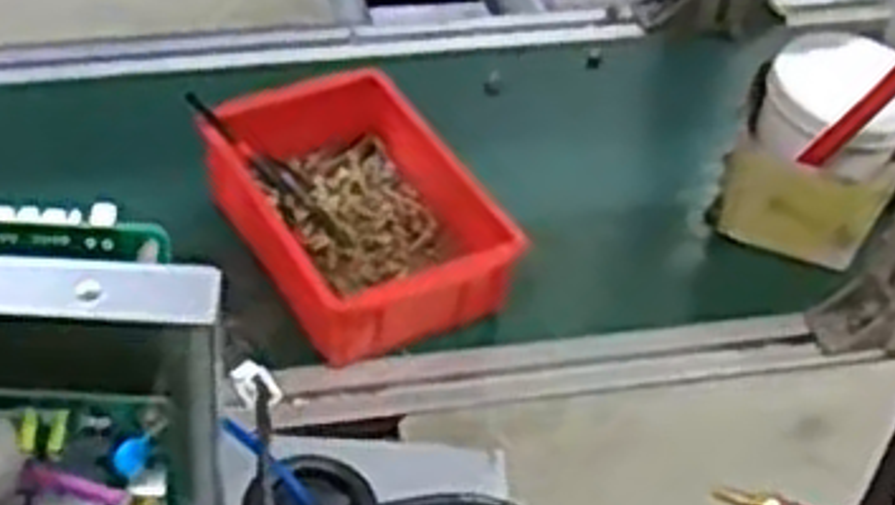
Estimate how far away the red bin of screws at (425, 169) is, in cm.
95.0
